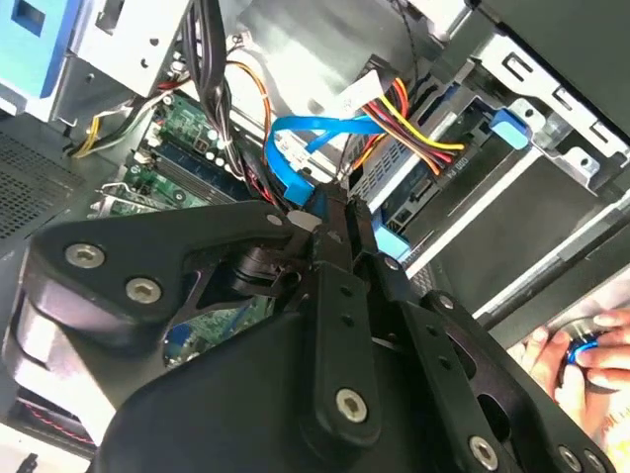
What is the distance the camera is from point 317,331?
7.5 cm

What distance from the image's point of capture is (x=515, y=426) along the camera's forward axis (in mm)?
89

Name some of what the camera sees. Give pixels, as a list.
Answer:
- blue flat cable (278,161)

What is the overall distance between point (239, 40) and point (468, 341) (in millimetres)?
276

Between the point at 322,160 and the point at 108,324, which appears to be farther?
the point at 322,160

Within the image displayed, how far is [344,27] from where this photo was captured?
0.290 metres

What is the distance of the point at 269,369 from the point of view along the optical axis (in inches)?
2.77

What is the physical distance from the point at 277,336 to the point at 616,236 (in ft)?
0.557

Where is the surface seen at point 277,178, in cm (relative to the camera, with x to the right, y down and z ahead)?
(-2.7, -4.2, 28.2)

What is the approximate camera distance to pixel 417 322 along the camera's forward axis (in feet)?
0.306

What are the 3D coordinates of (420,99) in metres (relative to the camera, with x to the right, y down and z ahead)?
(0.063, -0.081, 0.232)

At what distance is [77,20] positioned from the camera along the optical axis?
15.2 cm

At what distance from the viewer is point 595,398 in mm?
416

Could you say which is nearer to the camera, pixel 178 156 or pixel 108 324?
pixel 108 324

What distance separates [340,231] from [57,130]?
323 mm

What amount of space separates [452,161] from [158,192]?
0.270 metres

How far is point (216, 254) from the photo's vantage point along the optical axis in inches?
3.69

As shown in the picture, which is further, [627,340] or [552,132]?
[627,340]
